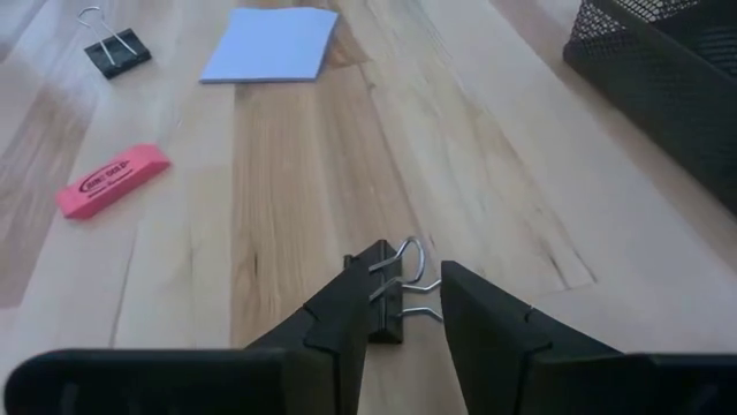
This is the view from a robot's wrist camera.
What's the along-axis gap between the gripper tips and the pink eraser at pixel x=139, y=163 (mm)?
Still 83 mm.
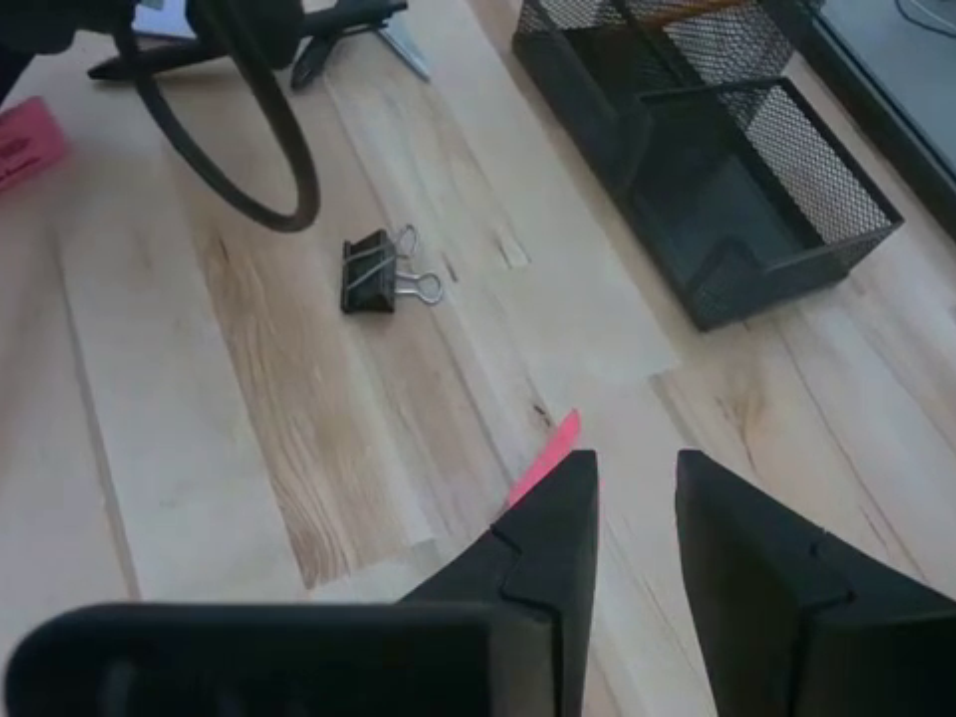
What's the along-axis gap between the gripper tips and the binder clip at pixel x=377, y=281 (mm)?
Still 157 mm.
